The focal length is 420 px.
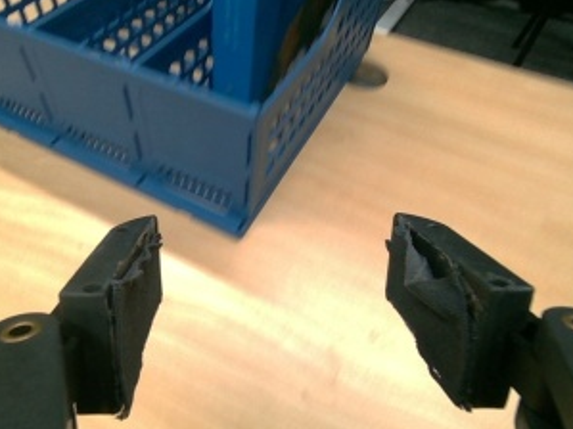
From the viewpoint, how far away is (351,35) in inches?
12.69

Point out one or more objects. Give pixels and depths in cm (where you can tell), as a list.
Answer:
- book [257, 33]
- rack [152, 108]: 23.2 cm

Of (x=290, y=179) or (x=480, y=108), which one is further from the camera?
(x=480, y=108)

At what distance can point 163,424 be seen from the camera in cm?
20.2

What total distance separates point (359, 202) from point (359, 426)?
0.147 meters

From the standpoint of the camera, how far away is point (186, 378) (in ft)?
0.712

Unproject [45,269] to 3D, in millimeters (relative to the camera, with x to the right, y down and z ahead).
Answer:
(-150, 34, 244)

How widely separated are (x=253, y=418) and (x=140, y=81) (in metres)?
0.187

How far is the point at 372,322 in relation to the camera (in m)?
0.249

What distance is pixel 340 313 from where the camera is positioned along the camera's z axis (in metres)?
0.250

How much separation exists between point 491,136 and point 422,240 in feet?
1.022

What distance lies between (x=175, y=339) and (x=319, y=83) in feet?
0.626

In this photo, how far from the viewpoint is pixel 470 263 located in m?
0.080

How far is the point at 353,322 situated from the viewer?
0.813 feet

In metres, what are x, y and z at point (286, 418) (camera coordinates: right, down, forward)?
(-0.001, 0.104, 0.212)

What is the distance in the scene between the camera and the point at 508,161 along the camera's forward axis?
34.6 cm

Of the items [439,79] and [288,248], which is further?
[439,79]

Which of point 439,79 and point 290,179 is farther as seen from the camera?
point 439,79
